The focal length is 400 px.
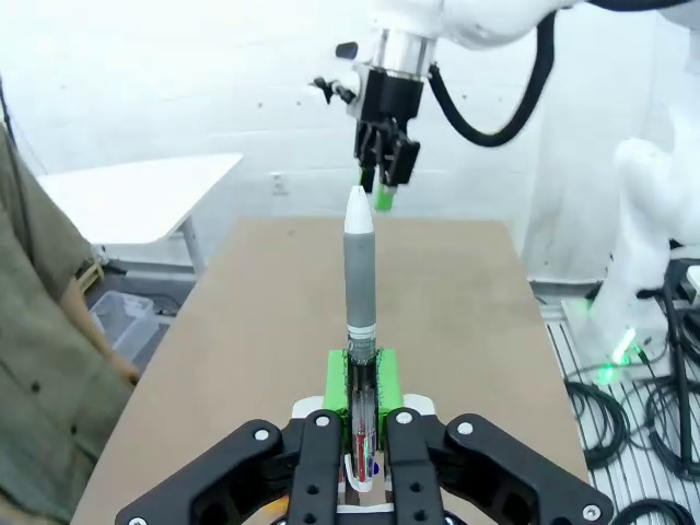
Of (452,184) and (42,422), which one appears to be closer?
(42,422)

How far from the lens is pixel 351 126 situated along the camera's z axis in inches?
64.42

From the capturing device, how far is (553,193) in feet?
5.304

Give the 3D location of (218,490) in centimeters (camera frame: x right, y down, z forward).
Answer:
(-3.1, 5.3, 8.0)

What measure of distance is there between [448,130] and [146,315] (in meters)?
1.652

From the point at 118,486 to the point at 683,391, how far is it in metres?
0.901

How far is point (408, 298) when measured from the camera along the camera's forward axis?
62.7 cm

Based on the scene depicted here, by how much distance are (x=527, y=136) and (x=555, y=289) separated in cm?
80.6

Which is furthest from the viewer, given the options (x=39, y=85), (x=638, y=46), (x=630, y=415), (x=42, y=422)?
(x=39, y=85)

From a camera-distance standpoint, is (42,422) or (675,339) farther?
(675,339)

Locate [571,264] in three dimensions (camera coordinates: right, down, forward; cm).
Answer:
(113.2, -2.1, 180.7)

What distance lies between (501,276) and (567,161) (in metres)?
1.216

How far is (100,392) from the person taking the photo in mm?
549

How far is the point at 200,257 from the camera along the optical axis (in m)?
1.182

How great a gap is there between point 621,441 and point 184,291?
6.990ft

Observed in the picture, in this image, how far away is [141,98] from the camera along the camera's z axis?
165.8cm

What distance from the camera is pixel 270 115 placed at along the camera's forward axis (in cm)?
165.6

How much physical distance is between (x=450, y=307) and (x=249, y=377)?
31.6 centimetres

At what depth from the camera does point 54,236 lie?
0.545m

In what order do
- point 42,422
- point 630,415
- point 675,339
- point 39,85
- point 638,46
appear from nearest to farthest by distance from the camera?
point 42,422 < point 630,415 < point 675,339 < point 638,46 < point 39,85

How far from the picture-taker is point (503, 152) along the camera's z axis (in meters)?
1.554

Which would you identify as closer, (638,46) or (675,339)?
(675,339)

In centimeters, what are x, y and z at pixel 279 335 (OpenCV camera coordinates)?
(-10.4, 9.9, 57.4)
